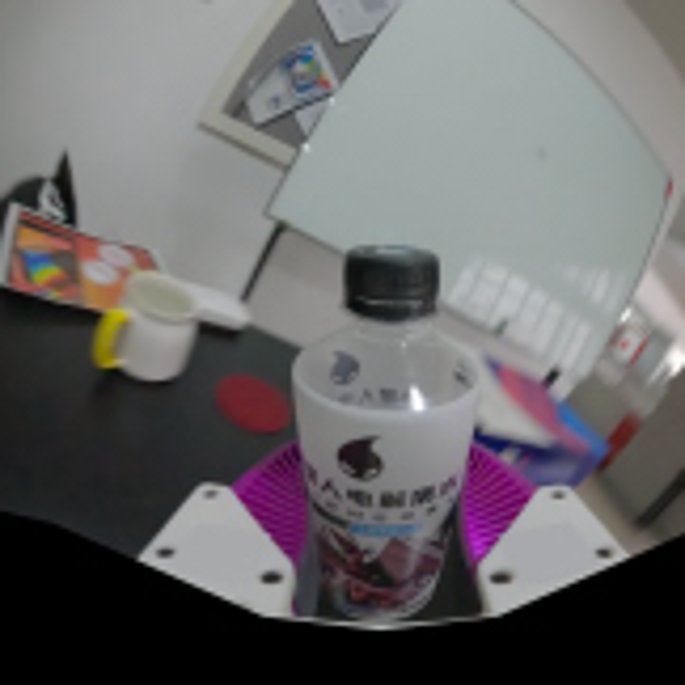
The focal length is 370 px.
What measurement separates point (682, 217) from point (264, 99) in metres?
4.475

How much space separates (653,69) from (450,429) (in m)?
2.162

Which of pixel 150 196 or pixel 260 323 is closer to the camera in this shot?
pixel 150 196

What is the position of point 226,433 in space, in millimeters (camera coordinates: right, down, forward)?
(-121, 96, 364)

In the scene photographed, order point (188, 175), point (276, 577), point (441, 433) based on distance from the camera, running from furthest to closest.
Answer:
point (188, 175) → point (441, 433) → point (276, 577)

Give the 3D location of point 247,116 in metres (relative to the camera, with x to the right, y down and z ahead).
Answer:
(-0.329, -0.713, 1.005)

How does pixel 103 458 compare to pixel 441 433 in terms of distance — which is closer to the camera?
pixel 441 433

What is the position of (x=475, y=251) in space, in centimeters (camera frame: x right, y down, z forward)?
(33.7, -22.7, 87.7)

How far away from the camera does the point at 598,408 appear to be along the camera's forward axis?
11.868 ft

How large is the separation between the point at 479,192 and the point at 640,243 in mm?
745

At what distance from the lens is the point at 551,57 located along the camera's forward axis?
27.09 inches

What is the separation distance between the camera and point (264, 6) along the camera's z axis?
823 mm

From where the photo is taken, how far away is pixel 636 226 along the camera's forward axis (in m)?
0.943

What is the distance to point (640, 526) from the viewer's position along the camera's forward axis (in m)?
2.226

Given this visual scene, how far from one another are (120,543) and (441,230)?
0.870 metres

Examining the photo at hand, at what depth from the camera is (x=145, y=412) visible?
1.049 feet

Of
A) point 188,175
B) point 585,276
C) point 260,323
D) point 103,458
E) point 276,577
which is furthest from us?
point 260,323

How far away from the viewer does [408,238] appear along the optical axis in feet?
2.752

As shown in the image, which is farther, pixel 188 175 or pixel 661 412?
pixel 661 412

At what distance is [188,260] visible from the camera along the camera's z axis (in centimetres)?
122.9

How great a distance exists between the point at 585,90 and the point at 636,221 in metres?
0.503

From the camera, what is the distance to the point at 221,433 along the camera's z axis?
0.359 m

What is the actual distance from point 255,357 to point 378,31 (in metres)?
0.775
